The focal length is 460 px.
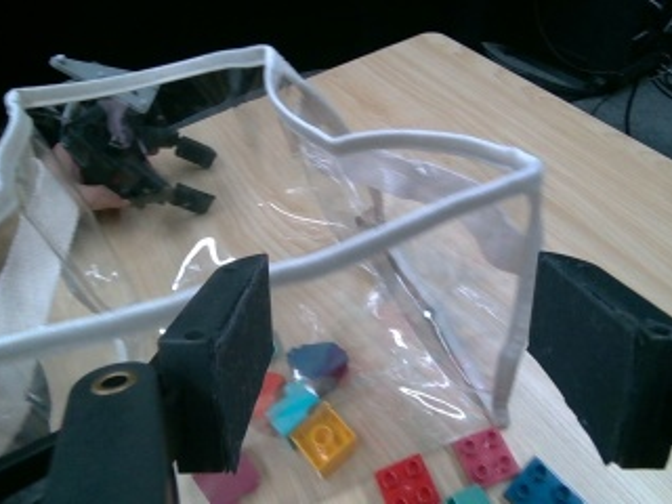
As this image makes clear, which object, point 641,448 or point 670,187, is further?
point 670,187

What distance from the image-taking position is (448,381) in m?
0.328

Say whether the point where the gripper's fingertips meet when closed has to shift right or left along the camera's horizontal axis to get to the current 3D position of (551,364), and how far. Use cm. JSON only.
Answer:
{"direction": "right", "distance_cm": 2.8}

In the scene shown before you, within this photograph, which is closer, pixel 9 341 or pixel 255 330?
pixel 255 330

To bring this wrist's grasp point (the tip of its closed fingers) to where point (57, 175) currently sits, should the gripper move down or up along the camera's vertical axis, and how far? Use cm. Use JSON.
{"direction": "up", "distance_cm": 5.1}

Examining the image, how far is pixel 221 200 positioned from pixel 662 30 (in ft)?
5.732

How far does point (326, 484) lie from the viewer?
0.967 feet

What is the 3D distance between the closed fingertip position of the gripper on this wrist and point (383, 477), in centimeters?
20.8

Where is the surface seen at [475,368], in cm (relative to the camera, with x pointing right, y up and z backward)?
(10.2, -8.5, -32.7)

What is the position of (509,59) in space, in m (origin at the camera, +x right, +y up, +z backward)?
(0.645, 0.714, -1.653)

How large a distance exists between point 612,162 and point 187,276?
1.425 feet

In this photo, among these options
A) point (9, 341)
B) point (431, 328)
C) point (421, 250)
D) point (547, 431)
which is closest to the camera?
point (9, 341)

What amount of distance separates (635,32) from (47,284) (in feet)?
5.814

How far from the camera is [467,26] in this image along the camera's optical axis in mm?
1532

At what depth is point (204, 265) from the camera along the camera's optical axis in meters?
0.425

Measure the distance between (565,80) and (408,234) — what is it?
1760 mm

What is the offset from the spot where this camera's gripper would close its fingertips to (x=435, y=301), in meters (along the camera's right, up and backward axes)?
(0.066, -0.034, -0.257)

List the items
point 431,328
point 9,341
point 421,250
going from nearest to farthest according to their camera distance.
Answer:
point 9,341, point 431,328, point 421,250

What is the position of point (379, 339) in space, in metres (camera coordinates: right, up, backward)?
(0.034, -0.068, -0.356)

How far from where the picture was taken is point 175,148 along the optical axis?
0.544 m

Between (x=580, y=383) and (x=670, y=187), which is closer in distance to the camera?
(x=580, y=383)

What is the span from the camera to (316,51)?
1.501 m

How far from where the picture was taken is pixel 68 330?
0.451 ft

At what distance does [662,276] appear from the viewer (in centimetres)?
36.2

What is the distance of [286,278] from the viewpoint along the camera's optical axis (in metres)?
0.144

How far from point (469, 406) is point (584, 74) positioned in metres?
1.642

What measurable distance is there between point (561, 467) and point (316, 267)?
0.796 feet
